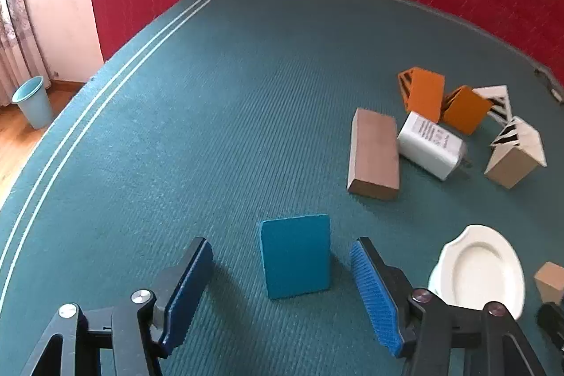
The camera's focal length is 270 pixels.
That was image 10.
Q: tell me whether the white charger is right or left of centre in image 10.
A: right
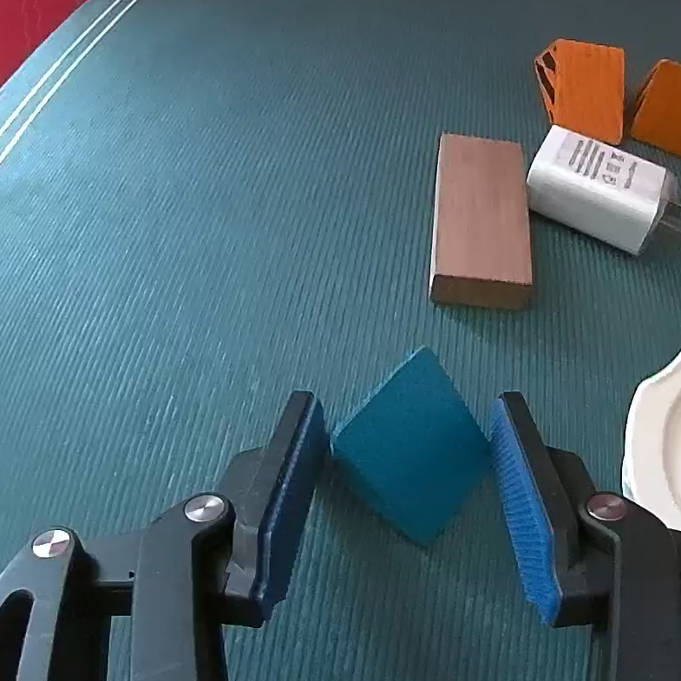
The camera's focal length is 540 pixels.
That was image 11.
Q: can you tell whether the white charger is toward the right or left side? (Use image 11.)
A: right
